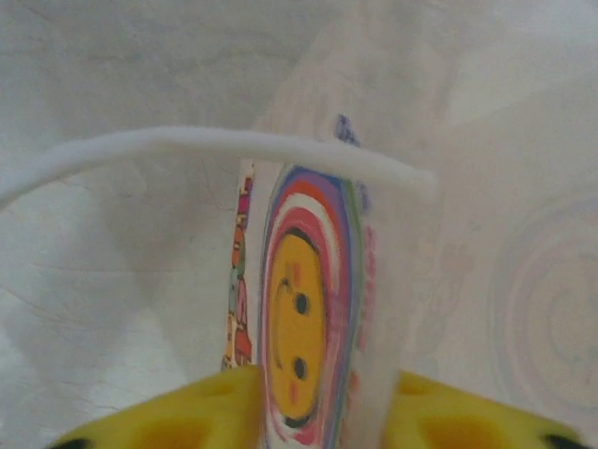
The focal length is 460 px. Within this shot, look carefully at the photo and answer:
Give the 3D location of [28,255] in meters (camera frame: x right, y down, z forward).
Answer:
(-0.163, 0.018, 0.281)

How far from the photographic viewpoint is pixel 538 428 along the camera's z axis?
0.066 m

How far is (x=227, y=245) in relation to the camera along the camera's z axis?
1.073 ft

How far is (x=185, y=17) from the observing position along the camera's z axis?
31.9 centimetres

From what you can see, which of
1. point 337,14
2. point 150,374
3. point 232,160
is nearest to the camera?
point 150,374

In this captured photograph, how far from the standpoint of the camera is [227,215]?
1.074 feet

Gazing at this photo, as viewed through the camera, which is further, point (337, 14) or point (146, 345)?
point (337, 14)

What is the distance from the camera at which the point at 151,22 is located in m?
0.311

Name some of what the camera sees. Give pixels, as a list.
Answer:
- paper bag [299,319]

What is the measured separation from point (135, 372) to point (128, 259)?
0.241ft

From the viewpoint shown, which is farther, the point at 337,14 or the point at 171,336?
the point at 337,14

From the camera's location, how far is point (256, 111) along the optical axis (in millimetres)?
337

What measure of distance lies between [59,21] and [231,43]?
11.0 cm

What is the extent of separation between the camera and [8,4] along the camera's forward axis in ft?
0.917

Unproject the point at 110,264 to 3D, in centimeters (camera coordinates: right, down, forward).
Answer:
(-12.1, 2.6, 29.8)

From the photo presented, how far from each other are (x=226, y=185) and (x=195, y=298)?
0.081m

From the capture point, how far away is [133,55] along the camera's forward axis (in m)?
0.306

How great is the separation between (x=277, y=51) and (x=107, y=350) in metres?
0.239
